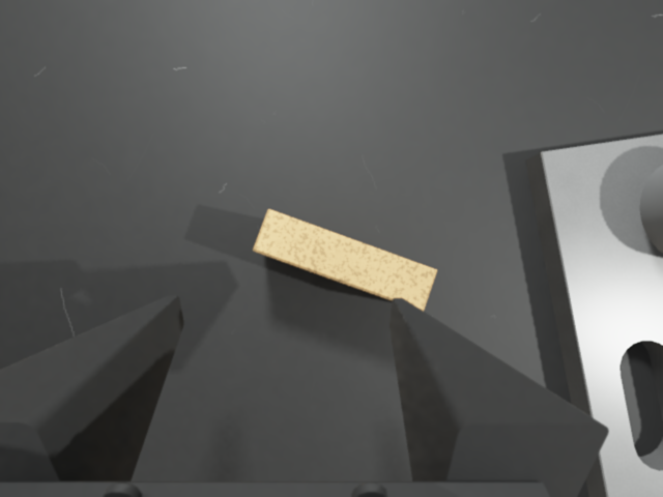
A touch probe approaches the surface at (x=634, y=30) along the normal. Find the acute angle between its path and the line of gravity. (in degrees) 0
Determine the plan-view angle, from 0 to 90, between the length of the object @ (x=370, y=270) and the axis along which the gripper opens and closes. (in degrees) 19
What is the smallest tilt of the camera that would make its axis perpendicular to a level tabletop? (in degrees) 5
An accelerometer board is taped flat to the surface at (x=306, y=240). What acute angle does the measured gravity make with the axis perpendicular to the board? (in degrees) 0
